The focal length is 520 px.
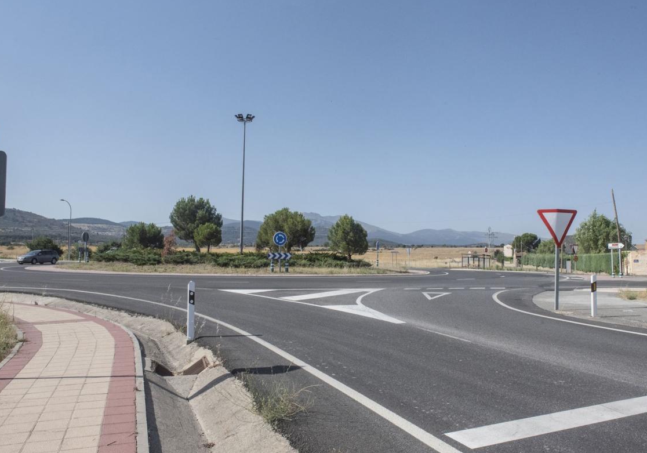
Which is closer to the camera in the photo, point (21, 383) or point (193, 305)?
point (21, 383)

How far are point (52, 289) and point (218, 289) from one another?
19.5 ft

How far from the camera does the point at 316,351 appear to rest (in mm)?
7638

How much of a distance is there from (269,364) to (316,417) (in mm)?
2265

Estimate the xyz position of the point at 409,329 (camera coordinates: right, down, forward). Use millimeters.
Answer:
(1595, 1926, 9693)

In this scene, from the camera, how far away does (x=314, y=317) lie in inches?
444

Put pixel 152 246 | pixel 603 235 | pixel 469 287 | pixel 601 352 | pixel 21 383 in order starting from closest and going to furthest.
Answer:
1. pixel 21 383
2. pixel 601 352
3. pixel 469 287
4. pixel 603 235
5. pixel 152 246

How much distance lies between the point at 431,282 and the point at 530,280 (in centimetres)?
793

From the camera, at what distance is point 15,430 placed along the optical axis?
428cm

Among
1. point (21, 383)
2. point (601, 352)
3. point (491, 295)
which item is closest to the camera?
point (21, 383)

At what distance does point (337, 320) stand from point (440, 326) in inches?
84.9

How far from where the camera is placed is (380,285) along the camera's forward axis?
22166 mm

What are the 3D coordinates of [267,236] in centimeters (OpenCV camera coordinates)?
(-608, 109, 5702)

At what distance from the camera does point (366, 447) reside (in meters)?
3.99

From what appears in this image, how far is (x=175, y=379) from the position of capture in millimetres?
6837

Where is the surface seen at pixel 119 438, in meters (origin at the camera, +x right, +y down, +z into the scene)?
(-1.59, 1.65, 4.08)

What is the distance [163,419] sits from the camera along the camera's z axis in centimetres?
486

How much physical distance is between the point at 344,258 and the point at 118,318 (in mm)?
31562

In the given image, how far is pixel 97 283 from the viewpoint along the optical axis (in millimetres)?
21438

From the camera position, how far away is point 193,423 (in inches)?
202

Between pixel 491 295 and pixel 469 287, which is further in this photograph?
pixel 469 287

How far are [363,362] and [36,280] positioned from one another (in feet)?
70.2

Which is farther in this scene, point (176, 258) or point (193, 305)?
point (176, 258)
